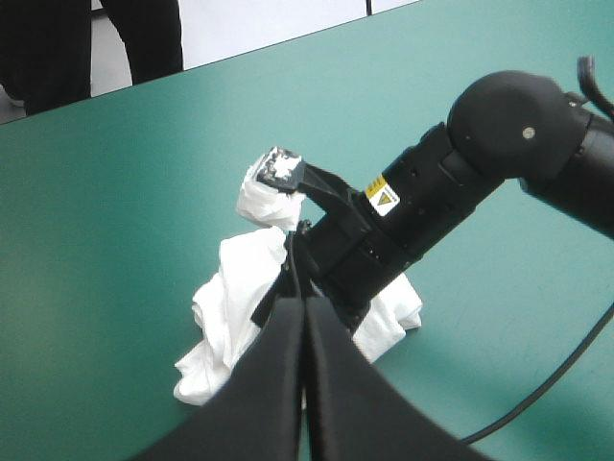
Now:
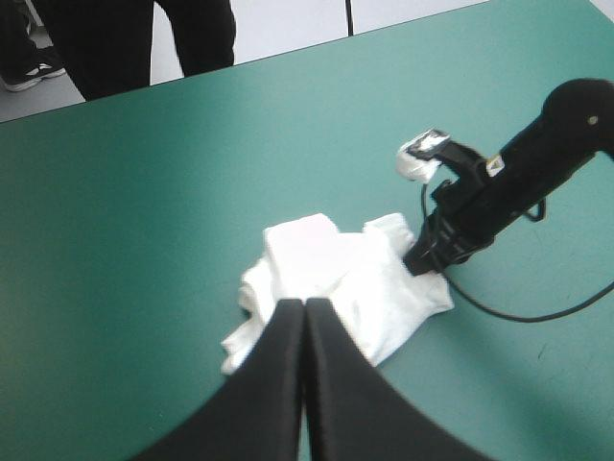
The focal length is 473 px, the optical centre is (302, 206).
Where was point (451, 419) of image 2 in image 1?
[484, 416]
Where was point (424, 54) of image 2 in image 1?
[448, 31]
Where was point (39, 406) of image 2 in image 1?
[64, 405]
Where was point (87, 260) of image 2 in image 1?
[107, 257]
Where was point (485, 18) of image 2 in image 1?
out of view
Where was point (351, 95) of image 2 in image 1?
[372, 78]
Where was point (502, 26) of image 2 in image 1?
out of view
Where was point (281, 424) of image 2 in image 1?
on the gripper
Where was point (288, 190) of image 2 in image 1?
hidden
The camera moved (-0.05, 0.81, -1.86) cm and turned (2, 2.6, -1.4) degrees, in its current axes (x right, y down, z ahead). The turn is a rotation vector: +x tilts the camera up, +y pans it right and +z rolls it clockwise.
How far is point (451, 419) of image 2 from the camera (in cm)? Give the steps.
Same point in image 1: (484, 416)
Lens distortion: small
Without the rotation = (484, 416) rotated by (-2, -2.6, 1.4) degrees = (457, 437)
Shift in y = 437 - 419 = 18 px
Pixels from centre = 437 - 206 = 231 px
Depth = (focal length * move down - pixels from centre * move ahead) / shift = (473 * 0.81 - 231 * (-1.86)) / 18 = (383.13 - (-429.66)) / 18 = 812.79 / 18 = 45.2 cm
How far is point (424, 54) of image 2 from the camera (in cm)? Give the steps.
Same point in image 1: (448, 31)
Lens distortion: small
Without the rotation = (448, 31) rotated by (-2, -2.6, 1.4) degrees = (427, 55)
Shift in x = 427 - 424 = 3 px, too small to triangulate
Depth ~ 72.5 cm
